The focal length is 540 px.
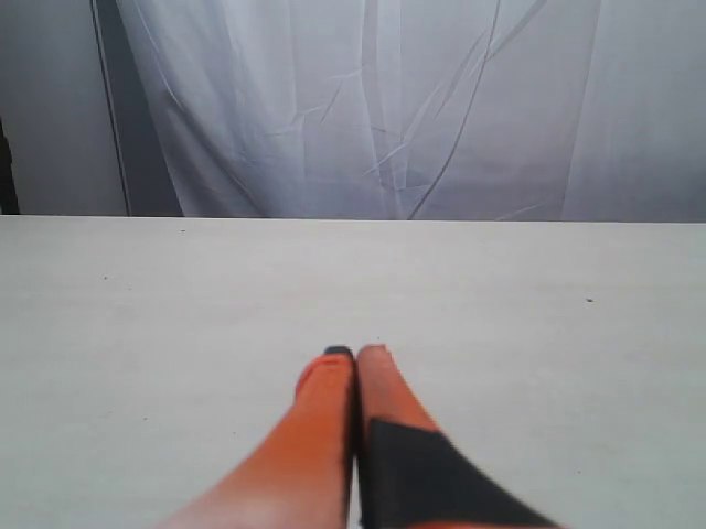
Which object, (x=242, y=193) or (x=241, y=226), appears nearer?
(x=241, y=226)

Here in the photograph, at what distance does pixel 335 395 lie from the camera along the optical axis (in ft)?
0.30

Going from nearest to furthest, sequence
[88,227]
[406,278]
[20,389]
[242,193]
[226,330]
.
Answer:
[20,389]
[226,330]
[406,278]
[88,227]
[242,193]

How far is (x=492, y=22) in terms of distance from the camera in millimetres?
735

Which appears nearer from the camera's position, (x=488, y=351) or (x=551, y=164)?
(x=488, y=351)

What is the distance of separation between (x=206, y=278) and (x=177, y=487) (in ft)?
0.86

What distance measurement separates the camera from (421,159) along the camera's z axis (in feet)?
2.72

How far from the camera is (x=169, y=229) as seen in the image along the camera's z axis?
0.68 meters

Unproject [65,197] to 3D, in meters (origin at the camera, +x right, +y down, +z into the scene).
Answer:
(-0.511, -0.074, 0.978)

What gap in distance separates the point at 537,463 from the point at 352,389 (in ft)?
1.03

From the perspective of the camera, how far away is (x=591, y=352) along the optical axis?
0.47 metres

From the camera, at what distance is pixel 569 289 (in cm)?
56.9

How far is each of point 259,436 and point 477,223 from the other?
44.8 centimetres

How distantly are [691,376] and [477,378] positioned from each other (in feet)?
0.57

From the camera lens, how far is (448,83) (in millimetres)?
775

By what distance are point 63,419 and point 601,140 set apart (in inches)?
29.80

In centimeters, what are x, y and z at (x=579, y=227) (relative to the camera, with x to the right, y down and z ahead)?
(30.1, -1.5, 72.1)

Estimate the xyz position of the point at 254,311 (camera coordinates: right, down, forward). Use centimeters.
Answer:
(-9.3, 6.8, 51.5)

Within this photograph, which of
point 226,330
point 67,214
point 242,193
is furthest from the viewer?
point 67,214

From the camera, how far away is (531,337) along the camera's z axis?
0.49m

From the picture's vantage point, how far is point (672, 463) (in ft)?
1.19

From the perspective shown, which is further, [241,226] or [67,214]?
[67,214]

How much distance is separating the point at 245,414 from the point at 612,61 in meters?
0.67
